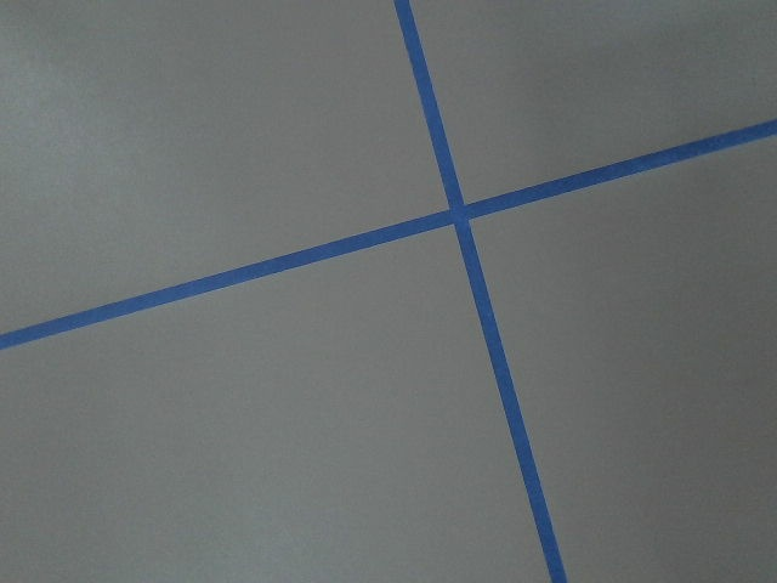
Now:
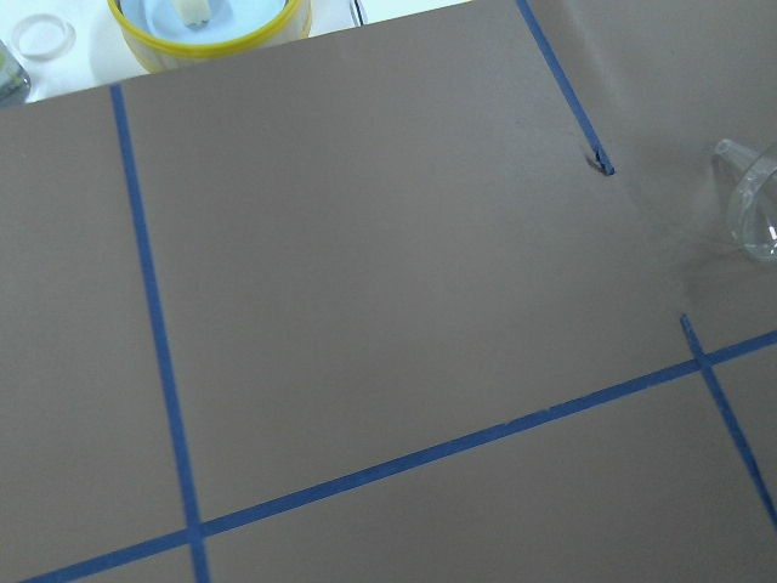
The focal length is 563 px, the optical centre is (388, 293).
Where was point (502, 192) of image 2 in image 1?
out of view
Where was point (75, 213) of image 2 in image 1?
out of view
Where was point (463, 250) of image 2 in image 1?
out of view
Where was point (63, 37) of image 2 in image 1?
out of view
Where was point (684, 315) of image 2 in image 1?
out of view
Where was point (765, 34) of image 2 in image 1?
out of view
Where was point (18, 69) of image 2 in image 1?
out of view
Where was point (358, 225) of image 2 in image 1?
out of view
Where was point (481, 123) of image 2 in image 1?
out of view
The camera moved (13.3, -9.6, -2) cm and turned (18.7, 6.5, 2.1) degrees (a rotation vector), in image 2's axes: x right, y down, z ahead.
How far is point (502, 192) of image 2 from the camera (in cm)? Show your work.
Match in image 1: out of view, so can't triangulate
Estimated depth ~ 49.1 cm
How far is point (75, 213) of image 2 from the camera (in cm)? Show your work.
Match in image 1: out of view, so can't triangulate
Estimated depth ~ 46.8 cm
